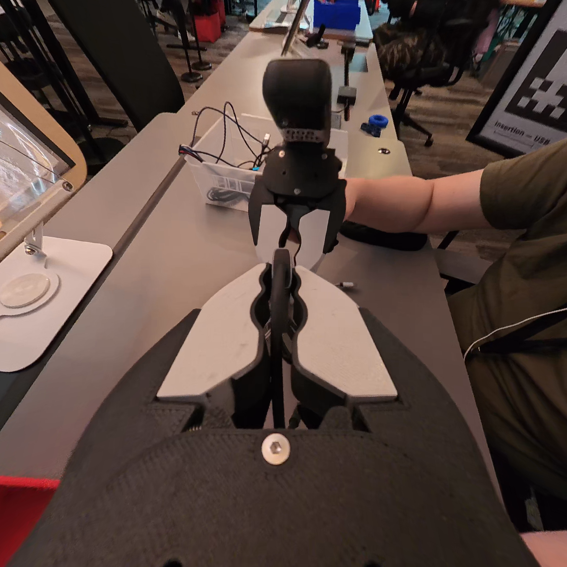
I want to know how far point (246, 162) is from the camera. In centimeters, please. 60.5cm
What's the camera depth reading for point (297, 119)? In centimeters, please. 17.6cm
How far away from the viewer does point (76, 26) sit? In centimeters, please. 63.4cm
I'd like the distance from the camera to point (415, 150). In centimeters, please. 209.8cm
I want to know how far point (149, 249) is from the camera. In centimeters, please. 43.8cm
Camera distance of point (84, 288)? In centimeters, please. 38.1cm
depth of point (451, 114)
In centimeters, please. 253.9cm
